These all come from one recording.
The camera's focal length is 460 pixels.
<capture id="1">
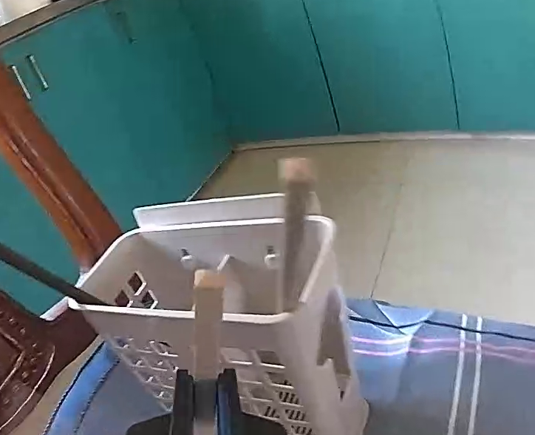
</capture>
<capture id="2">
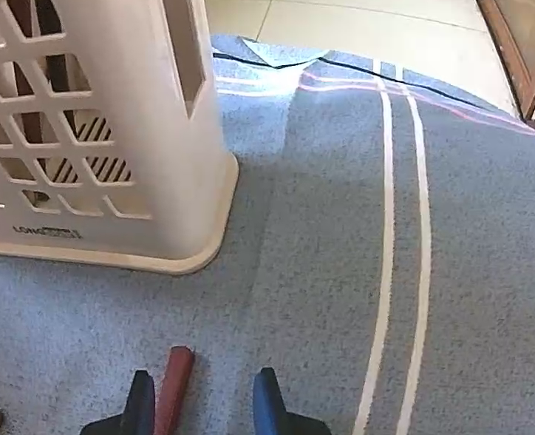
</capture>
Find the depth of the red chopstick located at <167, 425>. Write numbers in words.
one hundred twenty-two millimetres
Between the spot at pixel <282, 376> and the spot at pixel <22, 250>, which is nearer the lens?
the spot at pixel <282, 376>
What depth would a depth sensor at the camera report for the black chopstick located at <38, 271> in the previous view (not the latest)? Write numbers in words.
two hundred twenty millimetres
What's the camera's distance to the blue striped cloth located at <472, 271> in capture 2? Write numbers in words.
one hundred forty-six millimetres
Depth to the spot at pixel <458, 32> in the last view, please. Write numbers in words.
one thousand twenty-six millimetres
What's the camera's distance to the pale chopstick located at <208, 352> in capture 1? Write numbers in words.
one hundred eight millimetres
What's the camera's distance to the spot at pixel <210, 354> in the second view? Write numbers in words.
one hundred thirty-seven millimetres
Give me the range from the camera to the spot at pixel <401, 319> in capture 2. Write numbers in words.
one hundred thirty-eight millimetres
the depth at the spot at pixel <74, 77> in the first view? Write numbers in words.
one thousand forty-four millimetres
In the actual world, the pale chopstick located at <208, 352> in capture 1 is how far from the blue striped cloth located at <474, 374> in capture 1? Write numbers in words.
two hundred forty-four millimetres
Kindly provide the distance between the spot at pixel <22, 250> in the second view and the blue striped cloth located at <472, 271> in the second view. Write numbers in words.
one hundred seventy millimetres
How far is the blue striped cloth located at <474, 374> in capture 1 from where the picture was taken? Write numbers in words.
two hundred seventy-eight millimetres
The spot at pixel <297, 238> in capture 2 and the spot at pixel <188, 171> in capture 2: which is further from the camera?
the spot at pixel <297, 238> in capture 2
